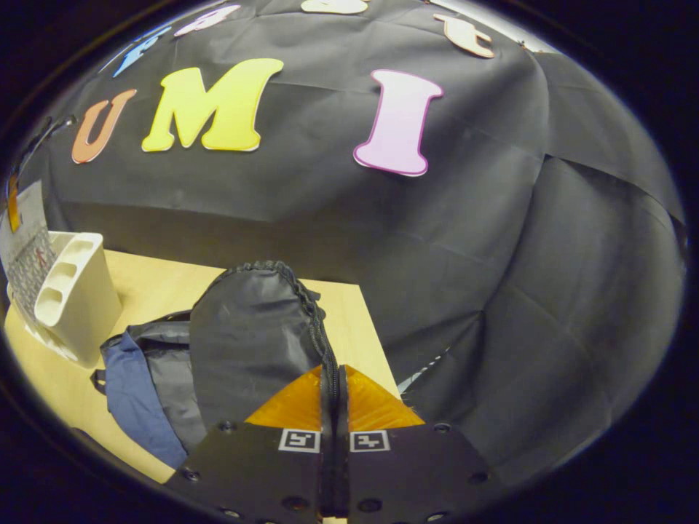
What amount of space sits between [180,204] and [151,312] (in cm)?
32.0

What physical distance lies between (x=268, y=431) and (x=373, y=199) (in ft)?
1.81

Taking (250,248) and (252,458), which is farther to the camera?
(250,248)

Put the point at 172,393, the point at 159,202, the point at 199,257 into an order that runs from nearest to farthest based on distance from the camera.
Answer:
the point at 172,393, the point at 159,202, the point at 199,257

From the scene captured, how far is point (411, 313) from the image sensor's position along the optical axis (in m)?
0.74

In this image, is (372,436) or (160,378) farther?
(160,378)

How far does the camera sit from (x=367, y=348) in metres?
0.50

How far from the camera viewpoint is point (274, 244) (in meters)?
0.60

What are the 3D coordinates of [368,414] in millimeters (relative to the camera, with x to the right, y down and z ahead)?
(10, 72, 81)

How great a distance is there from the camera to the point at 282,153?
477 millimetres

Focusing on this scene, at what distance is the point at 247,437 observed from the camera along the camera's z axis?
0.178 feet

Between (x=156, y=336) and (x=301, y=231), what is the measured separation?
16.92 inches

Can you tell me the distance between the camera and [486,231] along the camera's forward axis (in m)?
0.59

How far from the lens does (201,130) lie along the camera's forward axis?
42.1 centimetres

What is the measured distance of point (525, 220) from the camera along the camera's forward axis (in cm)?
57.5

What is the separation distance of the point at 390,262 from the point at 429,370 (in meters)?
0.58

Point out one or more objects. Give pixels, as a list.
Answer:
- bookshelf [77,291]
- lifted book [25,255]

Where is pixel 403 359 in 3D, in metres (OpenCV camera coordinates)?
(0.221, 0.427, 0.854)
